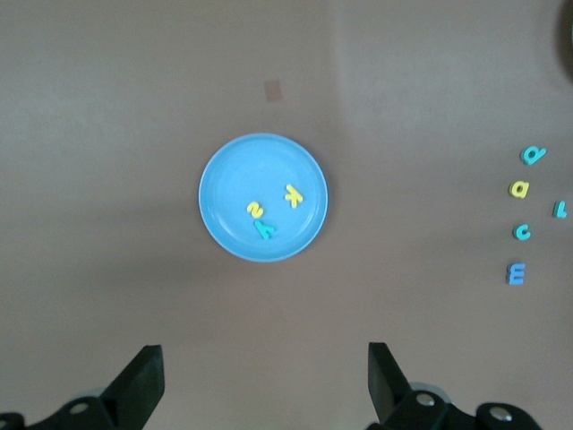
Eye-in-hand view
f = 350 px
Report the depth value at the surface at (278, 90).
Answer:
520 millimeters
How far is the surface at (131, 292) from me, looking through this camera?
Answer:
590 millimeters
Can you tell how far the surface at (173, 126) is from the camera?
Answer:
531 millimeters
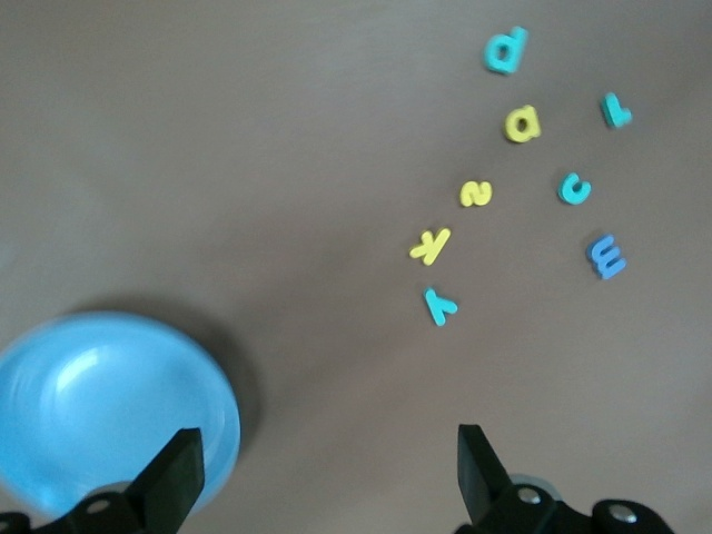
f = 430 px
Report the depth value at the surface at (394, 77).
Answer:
326 millimeters
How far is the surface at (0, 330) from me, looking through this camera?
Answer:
342 millimeters
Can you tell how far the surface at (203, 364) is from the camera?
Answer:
358 millimeters
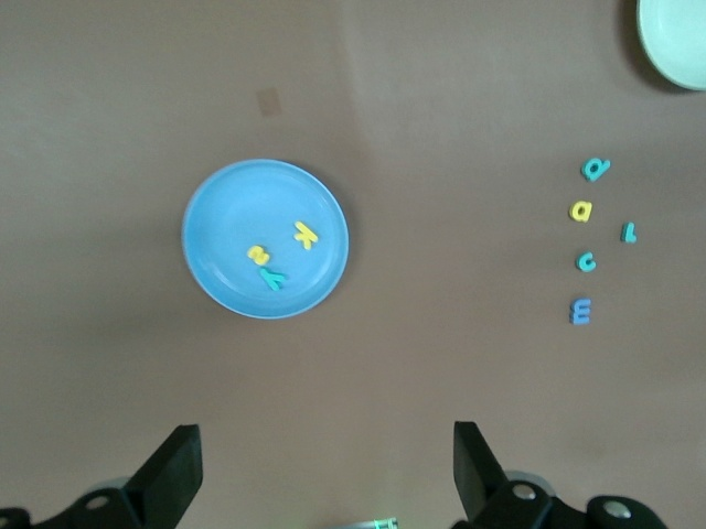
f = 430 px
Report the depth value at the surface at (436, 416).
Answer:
638 millimeters
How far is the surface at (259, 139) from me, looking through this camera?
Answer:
508 millimeters
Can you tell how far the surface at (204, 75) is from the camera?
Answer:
484 millimeters
